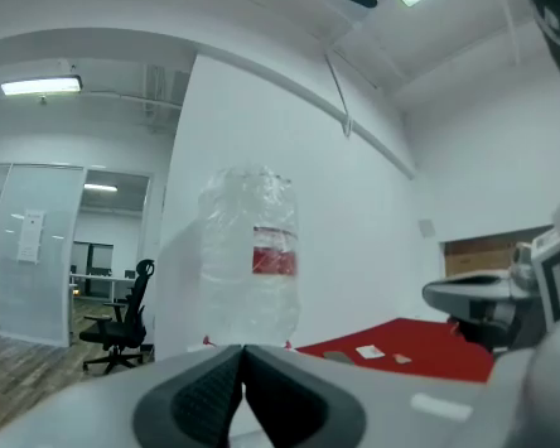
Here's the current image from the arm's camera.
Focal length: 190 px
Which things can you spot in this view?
I can see dark gripper fingers, a plastic-wrapped container, a red surface, a black office chair, a glass partition, ceiling lights and some grey and white equipment.
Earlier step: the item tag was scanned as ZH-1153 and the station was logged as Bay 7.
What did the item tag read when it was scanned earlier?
The item tag read ZH-1153.
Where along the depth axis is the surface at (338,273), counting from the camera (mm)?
Roughly 950 millimetres from the viewpoint.
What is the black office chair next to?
The white wall
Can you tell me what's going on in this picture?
A gripper with dark fingers points toward a large plastic-wrapped clear container with a red and white label, in a white-walled office space with a red-covered surface to the right.
